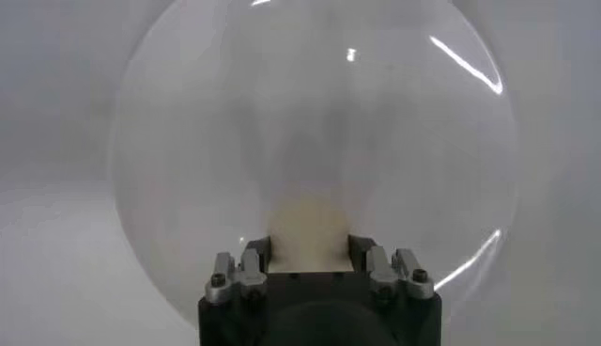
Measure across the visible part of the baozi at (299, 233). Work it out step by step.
Physical span ≈ 6.1 cm
Endpoints: (269, 235), (348, 232)
Span in pixels = √((348 - 269)² + (235 - 232)²) = 79 px
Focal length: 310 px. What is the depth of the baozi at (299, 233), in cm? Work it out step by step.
Depth = focal length · physical span / span in pixels = 310 · 6.1 / 79 = 23.9 cm
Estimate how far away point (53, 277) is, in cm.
24.8
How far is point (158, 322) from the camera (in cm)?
24.9
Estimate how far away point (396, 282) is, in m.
0.150
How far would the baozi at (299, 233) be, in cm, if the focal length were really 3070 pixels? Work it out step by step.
Depth = focal length · physical span / span in pixels = 3070 · 6.1 / 79 = 237.1 cm
